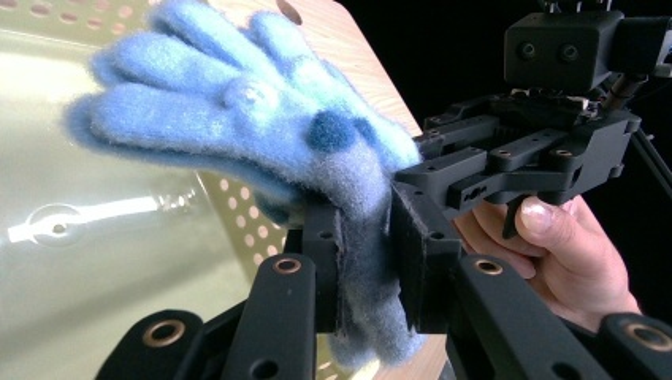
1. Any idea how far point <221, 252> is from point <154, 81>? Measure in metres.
0.182 m.
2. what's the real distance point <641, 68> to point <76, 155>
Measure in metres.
0.302 m.
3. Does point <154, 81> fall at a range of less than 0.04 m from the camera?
No.
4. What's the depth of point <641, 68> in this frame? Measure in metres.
0.153 m.
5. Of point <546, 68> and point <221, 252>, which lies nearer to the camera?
Point <546, 68>.
